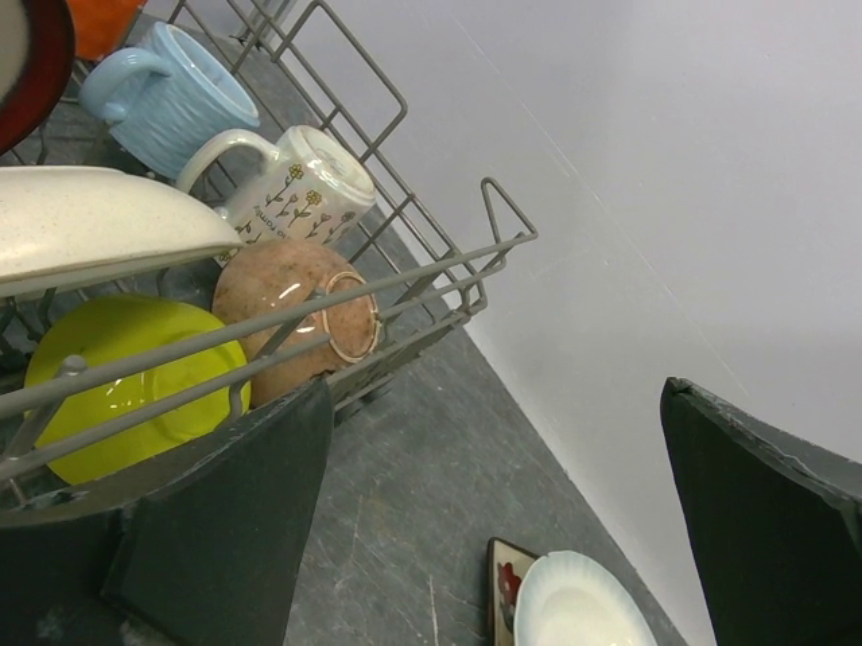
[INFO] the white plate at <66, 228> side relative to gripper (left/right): Left
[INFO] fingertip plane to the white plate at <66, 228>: 5.3 cm
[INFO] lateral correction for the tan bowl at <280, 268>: Left
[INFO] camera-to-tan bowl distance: 38.4 cm
